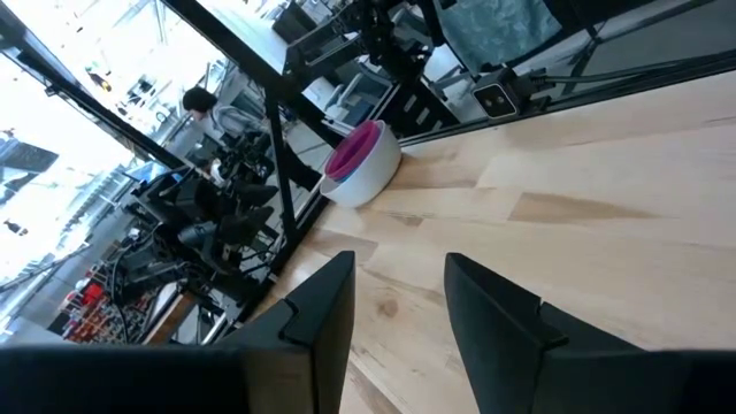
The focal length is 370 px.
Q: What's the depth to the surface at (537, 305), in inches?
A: 2.8 in.
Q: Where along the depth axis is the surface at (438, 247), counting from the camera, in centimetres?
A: 37.4 cm.
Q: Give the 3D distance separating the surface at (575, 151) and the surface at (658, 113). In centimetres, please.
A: 6.0 cm.
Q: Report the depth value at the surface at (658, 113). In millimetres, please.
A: 270 mm.
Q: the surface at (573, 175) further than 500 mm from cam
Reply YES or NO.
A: NO.
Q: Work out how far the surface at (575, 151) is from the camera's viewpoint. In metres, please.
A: 0.310 m.
